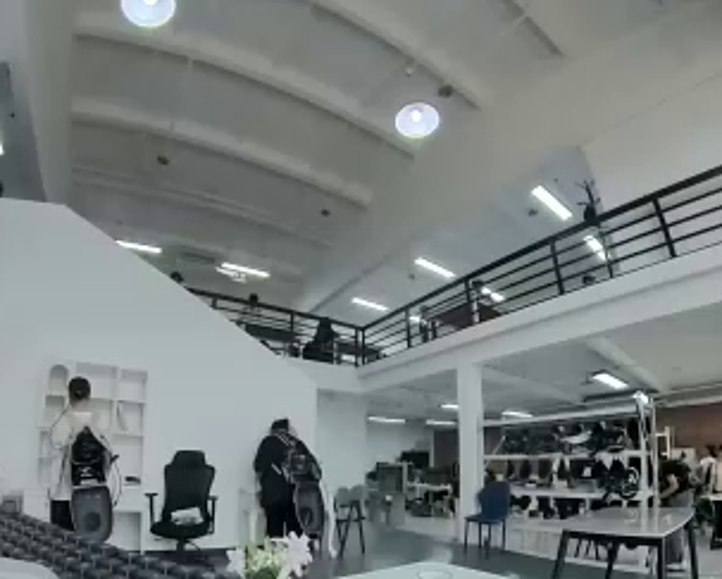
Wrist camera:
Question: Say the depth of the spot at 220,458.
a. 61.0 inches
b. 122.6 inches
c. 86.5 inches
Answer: b.

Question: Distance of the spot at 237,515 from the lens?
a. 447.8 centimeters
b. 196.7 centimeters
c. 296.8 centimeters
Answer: c.

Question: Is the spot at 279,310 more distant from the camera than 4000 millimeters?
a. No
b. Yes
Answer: b.

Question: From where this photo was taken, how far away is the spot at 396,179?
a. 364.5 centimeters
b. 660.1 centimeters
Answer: b.

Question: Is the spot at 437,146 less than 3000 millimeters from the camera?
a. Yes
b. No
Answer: b.

